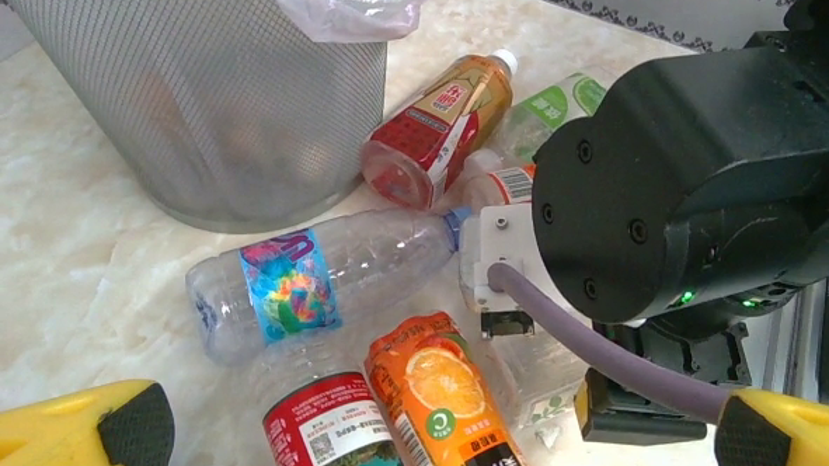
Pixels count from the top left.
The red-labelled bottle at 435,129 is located 13 inches from the end effector's fingertips.
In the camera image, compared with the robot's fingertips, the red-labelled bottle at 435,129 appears higher.
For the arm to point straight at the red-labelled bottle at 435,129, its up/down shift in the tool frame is 2 inches down.
